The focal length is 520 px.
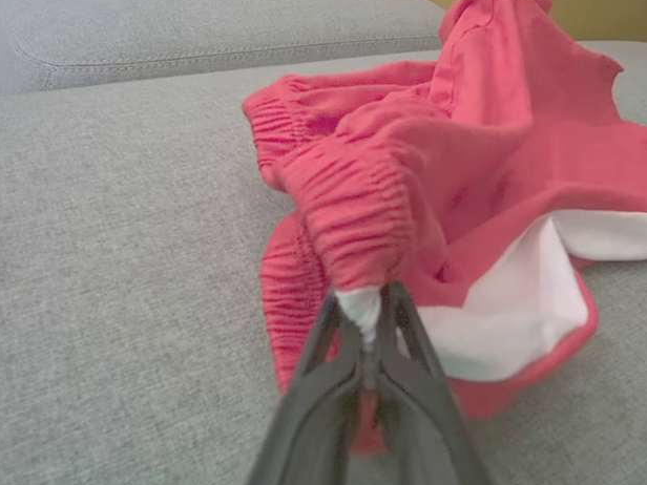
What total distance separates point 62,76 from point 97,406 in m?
0.42

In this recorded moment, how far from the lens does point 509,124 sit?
0.20 m

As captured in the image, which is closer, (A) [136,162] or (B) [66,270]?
(B) [66,270]

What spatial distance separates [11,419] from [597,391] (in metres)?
0.17

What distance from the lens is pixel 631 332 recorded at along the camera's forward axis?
16.9cm

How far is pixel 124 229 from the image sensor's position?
0.20 metres

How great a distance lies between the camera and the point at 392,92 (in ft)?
0.70

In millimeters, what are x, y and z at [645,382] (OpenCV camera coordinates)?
(104, 45, 154)

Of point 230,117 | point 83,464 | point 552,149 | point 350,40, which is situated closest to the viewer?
point 83,464

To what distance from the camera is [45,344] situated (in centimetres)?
15.4

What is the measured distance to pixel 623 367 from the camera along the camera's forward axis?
0.517 feet

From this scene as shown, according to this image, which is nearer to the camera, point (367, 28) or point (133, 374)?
point (133, 374)

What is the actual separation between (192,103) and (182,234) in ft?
0.42

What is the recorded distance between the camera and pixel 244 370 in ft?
0.49

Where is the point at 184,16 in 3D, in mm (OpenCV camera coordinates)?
(-139, -228, 533)

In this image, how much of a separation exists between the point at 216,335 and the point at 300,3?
0.53 m

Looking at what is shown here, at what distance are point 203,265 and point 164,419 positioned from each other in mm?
60

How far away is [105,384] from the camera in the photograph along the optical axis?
0.14 m

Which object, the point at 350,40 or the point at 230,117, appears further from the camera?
the point at 350,40

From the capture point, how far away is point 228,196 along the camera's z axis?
0.22m

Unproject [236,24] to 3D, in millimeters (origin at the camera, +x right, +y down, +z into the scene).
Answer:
(-88, -224, 541)

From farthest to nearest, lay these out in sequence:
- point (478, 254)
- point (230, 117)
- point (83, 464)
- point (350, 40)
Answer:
point (350, 40) → point (230, 117) → point (478, 254) → point (83, 464)

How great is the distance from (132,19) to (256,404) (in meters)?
0.49
